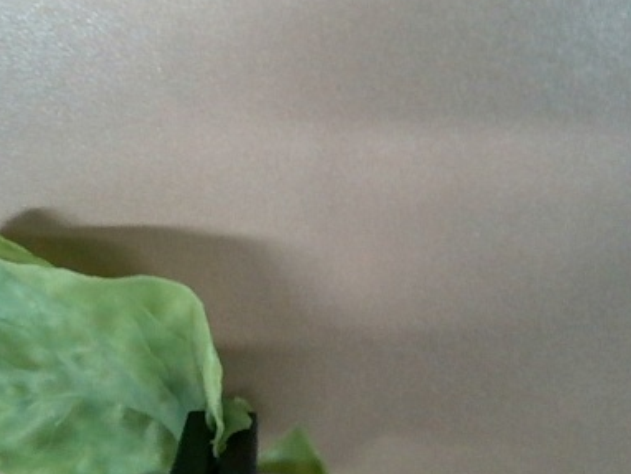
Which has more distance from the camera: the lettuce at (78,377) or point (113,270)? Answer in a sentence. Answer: My answer is point (113,270).
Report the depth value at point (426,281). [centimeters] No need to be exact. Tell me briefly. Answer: Around 17 centimeters.
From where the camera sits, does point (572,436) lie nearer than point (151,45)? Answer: nope
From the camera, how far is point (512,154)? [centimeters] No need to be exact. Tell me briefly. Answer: About 16 centimeters.
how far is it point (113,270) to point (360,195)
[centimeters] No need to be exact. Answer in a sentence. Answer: That's roughly 7 centimeters.
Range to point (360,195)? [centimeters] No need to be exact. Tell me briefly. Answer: Maybe 16 centimeters.
